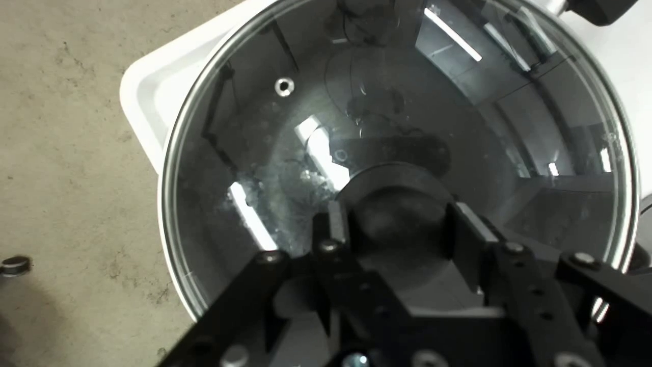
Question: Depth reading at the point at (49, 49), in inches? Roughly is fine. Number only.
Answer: 46

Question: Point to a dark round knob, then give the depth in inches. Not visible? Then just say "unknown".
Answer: (397, 209), 6 in

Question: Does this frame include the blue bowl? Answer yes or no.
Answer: No.

